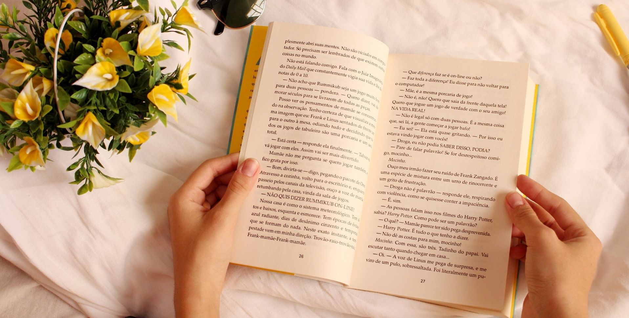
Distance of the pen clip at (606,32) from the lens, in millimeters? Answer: 477 mm
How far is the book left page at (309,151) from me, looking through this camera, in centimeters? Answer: 41.2 cm
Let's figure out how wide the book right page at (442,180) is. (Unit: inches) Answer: 4.7 in
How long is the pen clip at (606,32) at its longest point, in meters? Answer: 0.046 m
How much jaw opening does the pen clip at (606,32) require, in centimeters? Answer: 0.6 cm
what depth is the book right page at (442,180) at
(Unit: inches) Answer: 16.7 in
